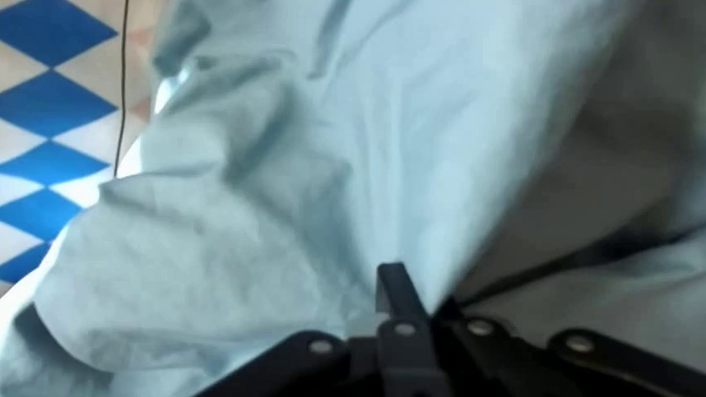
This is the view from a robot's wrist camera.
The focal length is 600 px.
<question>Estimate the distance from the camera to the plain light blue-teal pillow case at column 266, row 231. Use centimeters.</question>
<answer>Somewhere near 18 cm.</answer>
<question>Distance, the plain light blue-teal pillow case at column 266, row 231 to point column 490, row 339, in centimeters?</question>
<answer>Roughly 8 cm in a straight line.</answer>
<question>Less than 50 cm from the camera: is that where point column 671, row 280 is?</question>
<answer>Yes</answer>
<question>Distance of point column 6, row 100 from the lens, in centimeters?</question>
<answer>Around 19 cm.</answer>
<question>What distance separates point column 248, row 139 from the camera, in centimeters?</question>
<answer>That's 18 cm.</answer>
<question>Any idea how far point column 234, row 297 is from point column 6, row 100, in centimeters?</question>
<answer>Around 10 cm.</answer>
